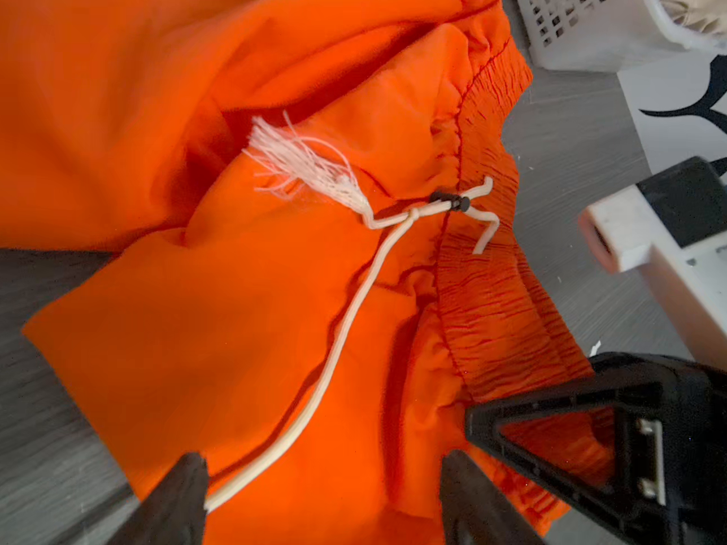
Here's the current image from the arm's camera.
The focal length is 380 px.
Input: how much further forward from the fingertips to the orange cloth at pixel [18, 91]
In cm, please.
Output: The remaining forward travel before the fingers are even with the orange cloth at pixel [18, 91] is 8.5 centimeters.
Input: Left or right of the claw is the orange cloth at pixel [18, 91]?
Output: To grasp the orange cloth at pixel [18, 91], the jaws have to slide left.
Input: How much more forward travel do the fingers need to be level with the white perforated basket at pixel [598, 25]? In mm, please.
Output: Only counting the approach direction, the white perforated basket at pixel [598, 25] is forward of the fingertip plane by 310 millimeters.
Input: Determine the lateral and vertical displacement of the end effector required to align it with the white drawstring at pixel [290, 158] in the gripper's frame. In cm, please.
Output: Aligning the claw with the white drawstring at pixel [290, 158] in the tool frame takes 1.1 centimeters left and 5.0 centimeters up.
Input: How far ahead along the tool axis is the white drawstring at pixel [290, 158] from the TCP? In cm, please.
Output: The remaining forward travel before the fingers are even with the white drawstring at pixel [290, 158] is 10.6 centimeters.
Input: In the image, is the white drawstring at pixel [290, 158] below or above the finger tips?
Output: In the image, the white drawstring at pixel [290, 158] is above the finger tips.
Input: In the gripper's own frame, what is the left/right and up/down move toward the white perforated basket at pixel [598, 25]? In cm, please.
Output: The in-plane displacement from the gripper axis to the white perforated basket at pixel [598, 25] amounts to 24.4 centimeters right and 11.0 centimeters up.
